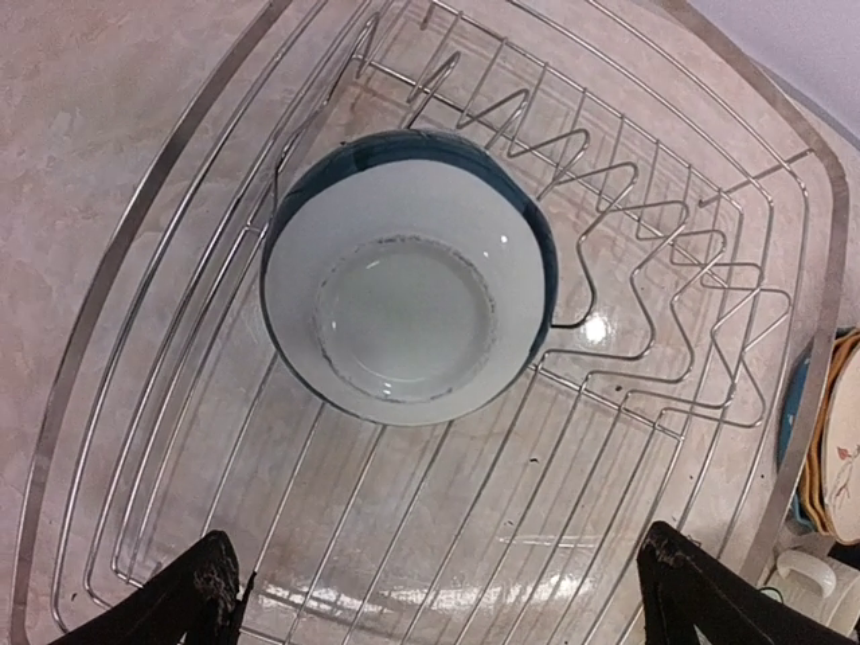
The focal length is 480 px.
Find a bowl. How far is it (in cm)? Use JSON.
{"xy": [410, 269], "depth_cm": 13.6}
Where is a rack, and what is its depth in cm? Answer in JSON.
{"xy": [491, 524], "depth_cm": 26.0}
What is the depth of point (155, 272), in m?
0.221
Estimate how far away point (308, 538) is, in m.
0.235
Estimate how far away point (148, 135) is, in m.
0.220
